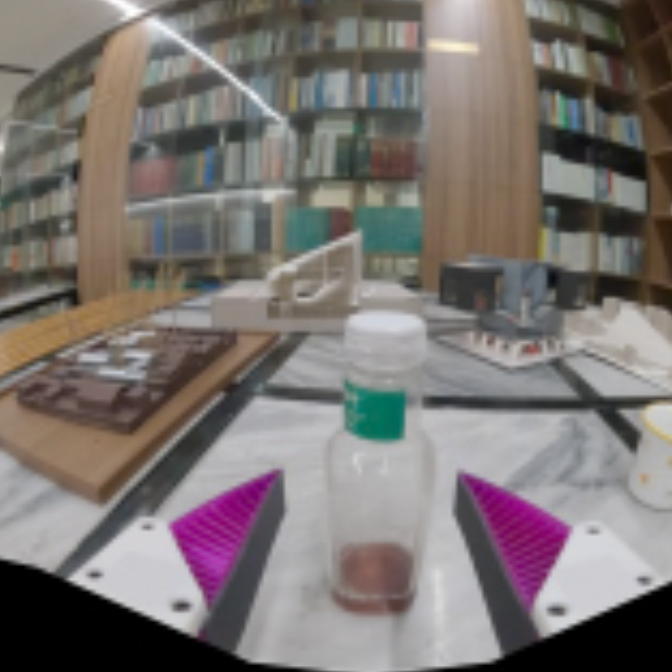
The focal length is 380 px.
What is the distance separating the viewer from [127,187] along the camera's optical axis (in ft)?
8.21

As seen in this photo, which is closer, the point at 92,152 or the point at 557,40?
the point at 557,40

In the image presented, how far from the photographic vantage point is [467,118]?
2.00 metres

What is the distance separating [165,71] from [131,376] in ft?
9.81

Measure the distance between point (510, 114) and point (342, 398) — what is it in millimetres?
2330

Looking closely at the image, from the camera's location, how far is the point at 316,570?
0.842 ft

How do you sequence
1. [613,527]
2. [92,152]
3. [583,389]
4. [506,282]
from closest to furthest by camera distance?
[613,527]
[583,389]
[506,282]
[92,152]

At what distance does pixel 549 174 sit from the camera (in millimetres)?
2008

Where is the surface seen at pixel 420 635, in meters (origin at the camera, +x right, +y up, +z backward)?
(0.051, -0.204, -0.189)

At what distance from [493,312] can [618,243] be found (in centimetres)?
213.1

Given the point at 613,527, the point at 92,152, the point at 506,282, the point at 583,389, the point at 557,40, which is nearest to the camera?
the point at 613,527

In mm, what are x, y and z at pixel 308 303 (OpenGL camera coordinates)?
(-70, 80, -932)

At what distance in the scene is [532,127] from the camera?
1.93 m

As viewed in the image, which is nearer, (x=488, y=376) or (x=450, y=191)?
(x=488, y=376)

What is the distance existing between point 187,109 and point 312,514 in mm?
2924

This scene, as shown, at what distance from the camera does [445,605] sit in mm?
213

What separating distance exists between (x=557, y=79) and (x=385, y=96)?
1.31 meters

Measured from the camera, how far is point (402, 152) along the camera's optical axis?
84.78 inches

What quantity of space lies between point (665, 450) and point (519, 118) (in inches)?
96.09

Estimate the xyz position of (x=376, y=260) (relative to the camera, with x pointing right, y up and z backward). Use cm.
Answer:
(25.5, 48.0, -235.6)

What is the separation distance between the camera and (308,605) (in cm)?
22.1

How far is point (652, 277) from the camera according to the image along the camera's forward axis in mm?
1970
